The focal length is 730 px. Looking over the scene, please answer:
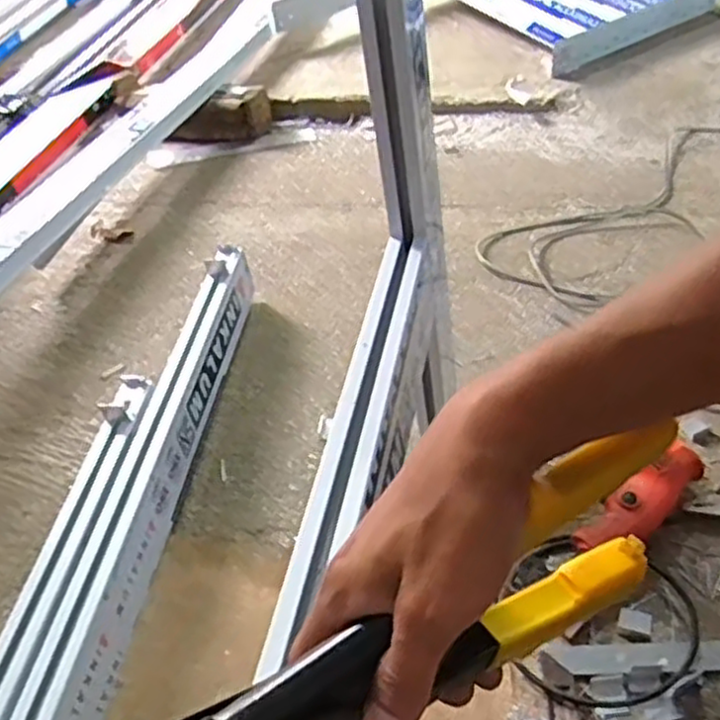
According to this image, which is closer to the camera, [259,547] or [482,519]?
[482,519]

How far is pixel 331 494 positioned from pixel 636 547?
0.606 ft

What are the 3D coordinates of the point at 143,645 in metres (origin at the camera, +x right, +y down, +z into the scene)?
(-0.204, 0.271, 0.724)

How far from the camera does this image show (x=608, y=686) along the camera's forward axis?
2.081 ft

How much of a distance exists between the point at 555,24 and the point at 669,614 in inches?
49.33

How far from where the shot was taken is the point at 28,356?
107.0cm

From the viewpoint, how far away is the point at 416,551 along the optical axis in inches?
10.79

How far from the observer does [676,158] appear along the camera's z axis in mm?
1206

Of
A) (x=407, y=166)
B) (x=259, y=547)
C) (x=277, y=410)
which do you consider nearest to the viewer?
(x=407, y=166)

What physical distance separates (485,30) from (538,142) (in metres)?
0.40

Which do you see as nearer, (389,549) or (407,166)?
(389,549)

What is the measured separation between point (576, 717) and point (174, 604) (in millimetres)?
394

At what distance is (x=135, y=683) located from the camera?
2.282ft

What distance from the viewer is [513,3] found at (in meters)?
1.55

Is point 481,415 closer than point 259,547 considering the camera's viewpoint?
Yes

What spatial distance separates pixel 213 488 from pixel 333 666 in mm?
591

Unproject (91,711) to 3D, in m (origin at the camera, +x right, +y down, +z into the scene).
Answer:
(-0.227, 0.299, 0.654)

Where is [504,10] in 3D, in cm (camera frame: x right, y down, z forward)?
(31.8, -76.8, 155.1)

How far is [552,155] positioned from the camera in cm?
127.9

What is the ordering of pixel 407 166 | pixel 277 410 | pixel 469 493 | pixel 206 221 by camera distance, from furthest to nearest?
pixel 206 221 → pixel 277 410 → pixel 407 166 → pixel 469 493

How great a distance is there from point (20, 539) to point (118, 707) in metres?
0.26

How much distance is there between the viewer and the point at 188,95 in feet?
4.95

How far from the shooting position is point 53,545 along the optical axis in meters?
0.76
